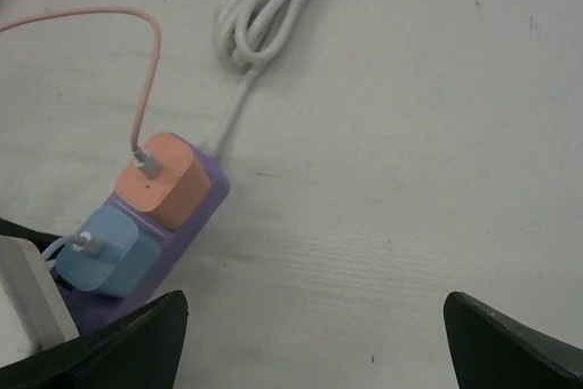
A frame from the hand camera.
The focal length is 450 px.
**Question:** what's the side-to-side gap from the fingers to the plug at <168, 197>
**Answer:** left 7.7 cm

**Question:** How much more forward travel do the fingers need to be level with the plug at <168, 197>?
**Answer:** roughly 8.8 cm

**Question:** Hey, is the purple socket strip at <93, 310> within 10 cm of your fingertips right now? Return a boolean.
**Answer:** false

